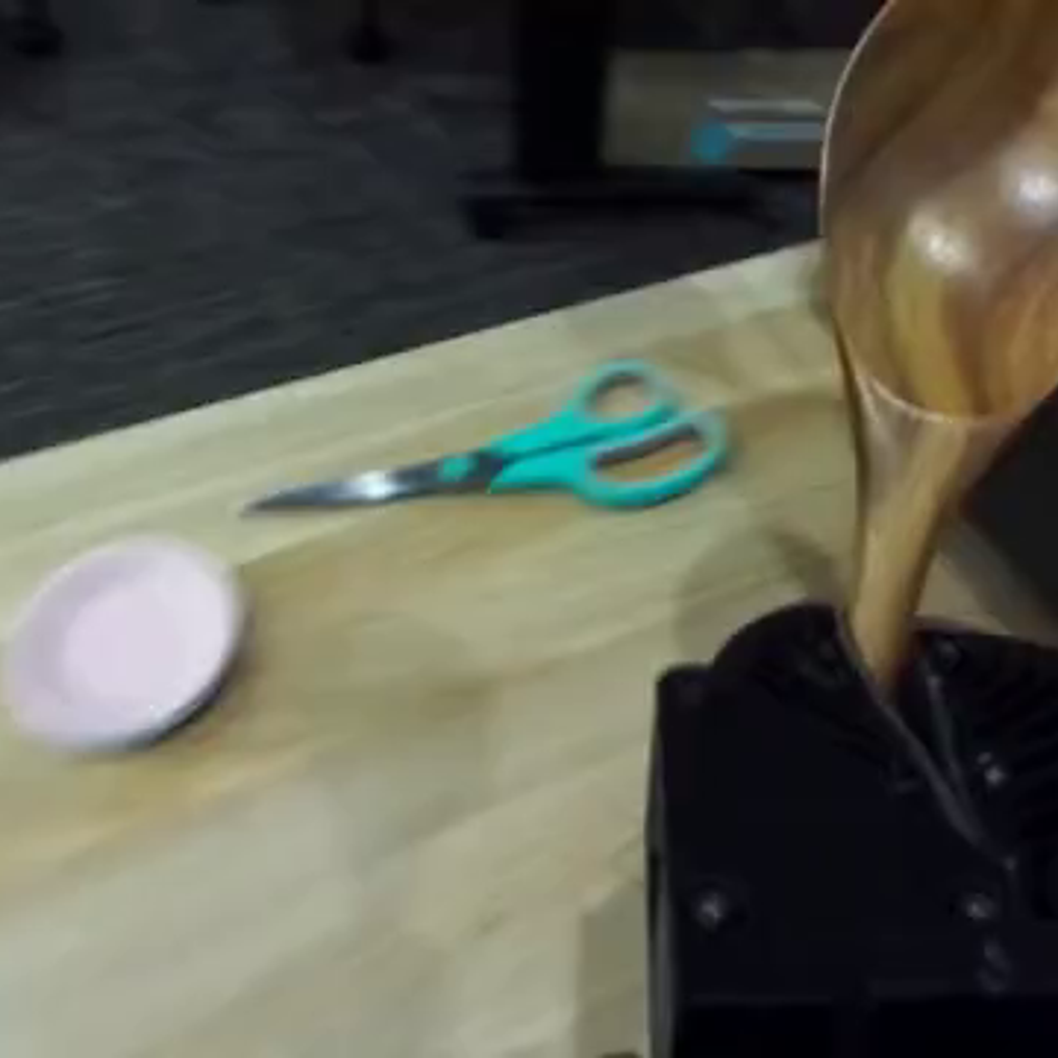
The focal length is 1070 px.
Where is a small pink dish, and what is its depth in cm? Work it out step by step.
Position in the image: (124, 636)
Edges: (75, 748), (168, 542)
Size in the image = √((168 - 75)² + (748 - 542)²) = 226 px
Actual size ≈ 8.7 cm
Distance = focal length × actual size / size in the image = 1070 × 8.7 / 226 = 41.2 cm
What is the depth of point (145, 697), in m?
0.402
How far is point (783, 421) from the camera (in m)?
0.503
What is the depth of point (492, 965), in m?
0.364
